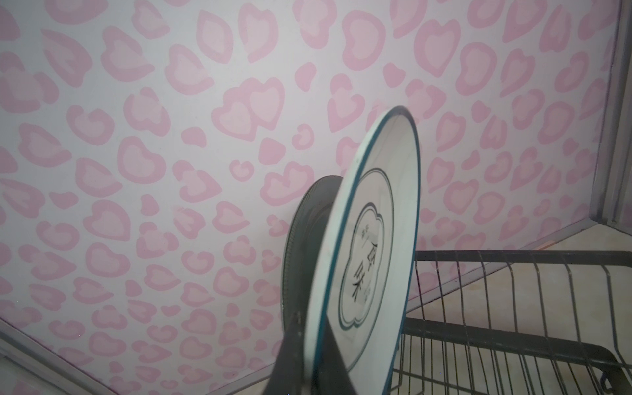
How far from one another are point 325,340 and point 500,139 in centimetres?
51.1

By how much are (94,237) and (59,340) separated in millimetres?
257

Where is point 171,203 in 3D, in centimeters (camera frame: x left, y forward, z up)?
(23.6, 38.5, -1.0)

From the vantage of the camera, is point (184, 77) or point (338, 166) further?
point (338, 166)

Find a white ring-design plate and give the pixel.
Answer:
(376,219)

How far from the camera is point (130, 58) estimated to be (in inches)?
12.09

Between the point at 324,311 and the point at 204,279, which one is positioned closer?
the point at 324,311

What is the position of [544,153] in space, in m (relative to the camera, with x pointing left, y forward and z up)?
(-0.465, 0.433, 0.080)

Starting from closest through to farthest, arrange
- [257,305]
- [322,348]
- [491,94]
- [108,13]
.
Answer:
[322,348] → [108,13] → [491,94] → [257,305]

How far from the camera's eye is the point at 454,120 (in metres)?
0.389

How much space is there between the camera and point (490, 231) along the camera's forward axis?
19.32 inches

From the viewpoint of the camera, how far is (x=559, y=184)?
46.4 centimetres

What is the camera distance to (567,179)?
0.463 metres

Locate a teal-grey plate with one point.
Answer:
[308,239]

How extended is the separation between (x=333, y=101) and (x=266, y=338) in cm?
50.7

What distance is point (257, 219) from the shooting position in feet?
1.363

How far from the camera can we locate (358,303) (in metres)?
0.152

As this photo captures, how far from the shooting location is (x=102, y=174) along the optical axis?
0.354 metres

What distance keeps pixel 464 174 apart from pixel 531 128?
135mm
